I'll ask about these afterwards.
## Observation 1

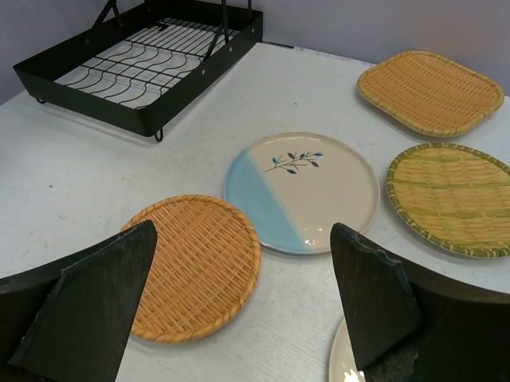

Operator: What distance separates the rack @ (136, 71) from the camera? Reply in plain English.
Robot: The distance between the lens and the rack @ (136, 71) is 60.9 cm.
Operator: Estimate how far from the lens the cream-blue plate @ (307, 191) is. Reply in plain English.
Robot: The distance from the camera to the cream-blue plate @ (307, 191) is 42.0 cm.
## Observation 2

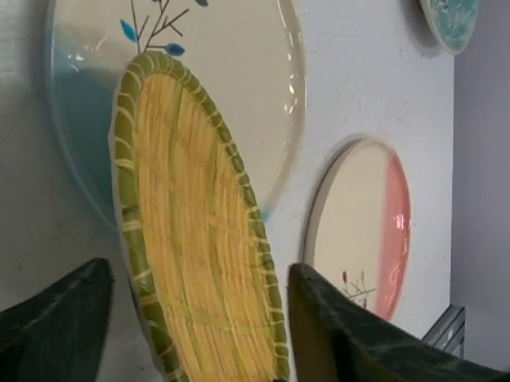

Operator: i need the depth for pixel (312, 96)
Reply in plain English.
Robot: From the lens, pixel (312, 96) is about 41.0 cm away.
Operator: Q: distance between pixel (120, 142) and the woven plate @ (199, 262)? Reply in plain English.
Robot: Between pixel (120, 142) and the woven plate @ (199, 262), the distance is 6.5 cm.
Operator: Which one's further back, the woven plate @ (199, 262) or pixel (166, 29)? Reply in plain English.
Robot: Comparing the woven plate @ (199, 262) with pixel (166, 29), the object at greater depth is pixel (166, 29).
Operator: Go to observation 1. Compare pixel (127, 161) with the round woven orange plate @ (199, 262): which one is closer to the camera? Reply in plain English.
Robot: Of pixel (127, 161) and the round woven orange plate @ (199, 262), the camera is closer to the round woven orange plate @ (199, 262).
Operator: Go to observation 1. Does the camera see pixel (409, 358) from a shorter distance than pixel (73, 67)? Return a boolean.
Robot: true
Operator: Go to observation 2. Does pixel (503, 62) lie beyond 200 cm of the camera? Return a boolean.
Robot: false
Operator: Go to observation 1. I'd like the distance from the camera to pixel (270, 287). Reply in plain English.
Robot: Pixel (270, 287) is at a depth of 35.0 cm.
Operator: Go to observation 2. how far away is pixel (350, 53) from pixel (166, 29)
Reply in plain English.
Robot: From pixel (166, 29) to pixel (350, 53) it is 23.1 cm.
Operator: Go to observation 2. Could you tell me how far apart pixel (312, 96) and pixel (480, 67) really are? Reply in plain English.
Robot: The direct distance between pixel (312, 96) and pixel (480, 67) works out to 42.8 cm.
